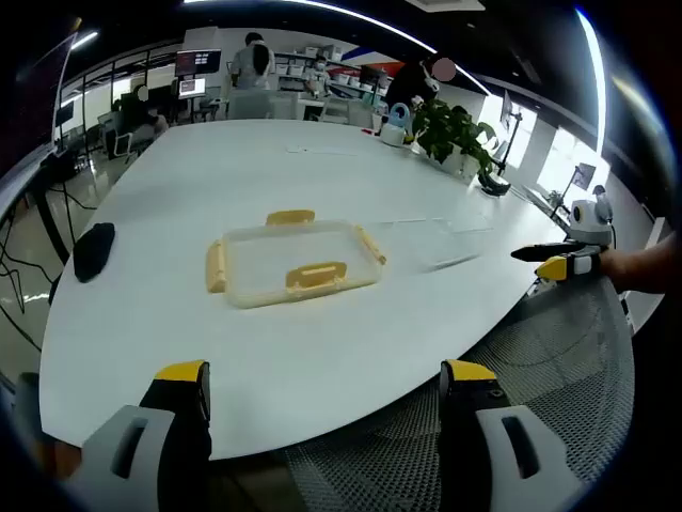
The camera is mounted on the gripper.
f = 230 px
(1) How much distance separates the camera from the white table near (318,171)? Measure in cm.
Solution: 47.5 cm
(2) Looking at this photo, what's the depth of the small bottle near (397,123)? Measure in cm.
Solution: 89.3 cm
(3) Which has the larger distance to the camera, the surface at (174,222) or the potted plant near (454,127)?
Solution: The potted plant near (454,127)
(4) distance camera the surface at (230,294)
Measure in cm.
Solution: 19.9 cm
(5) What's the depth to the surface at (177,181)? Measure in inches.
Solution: 13.6 in
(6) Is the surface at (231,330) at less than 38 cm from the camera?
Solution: Yes
